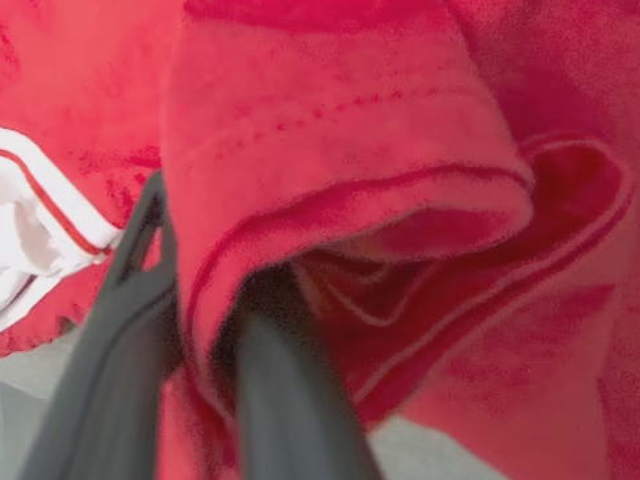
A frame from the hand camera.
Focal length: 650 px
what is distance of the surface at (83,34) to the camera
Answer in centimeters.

Approximately 21.7 centimeters.

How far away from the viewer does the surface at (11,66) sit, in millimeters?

Approximately 247 millimeters.

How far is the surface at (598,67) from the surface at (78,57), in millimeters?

~172 millimeters

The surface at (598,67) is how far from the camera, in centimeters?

13.1 centimeters.

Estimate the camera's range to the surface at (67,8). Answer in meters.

Estimated at 0.219 meters.

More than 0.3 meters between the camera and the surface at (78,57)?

no

